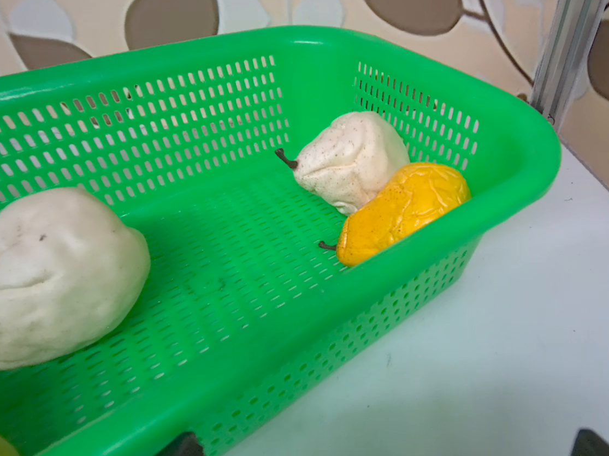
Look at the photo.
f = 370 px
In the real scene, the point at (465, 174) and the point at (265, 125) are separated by 18.5 centimeters, point to point.
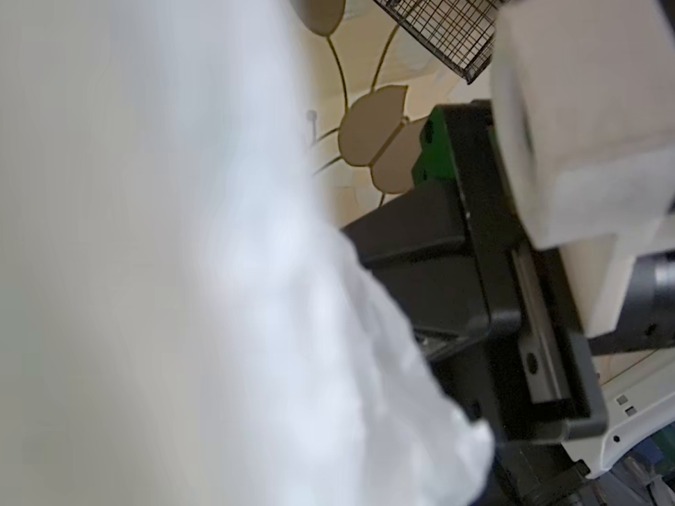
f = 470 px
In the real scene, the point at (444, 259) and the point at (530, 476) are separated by 40.4 centimeters, point to point.
